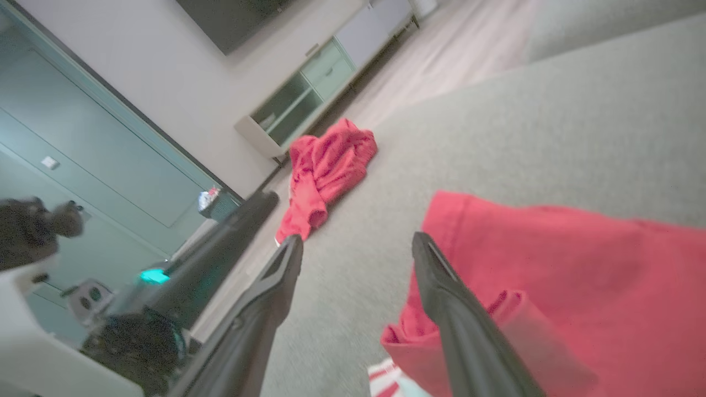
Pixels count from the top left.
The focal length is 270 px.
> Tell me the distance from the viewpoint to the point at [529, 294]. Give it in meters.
0.110 m.
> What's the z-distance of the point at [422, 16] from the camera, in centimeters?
283.4 cm.
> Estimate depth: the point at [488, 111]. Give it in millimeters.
282 mm.
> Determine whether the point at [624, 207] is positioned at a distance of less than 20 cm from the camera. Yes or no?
Yes.
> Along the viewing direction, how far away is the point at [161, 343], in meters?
0.153 m.
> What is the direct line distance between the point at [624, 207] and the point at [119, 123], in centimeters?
292.9 cm.
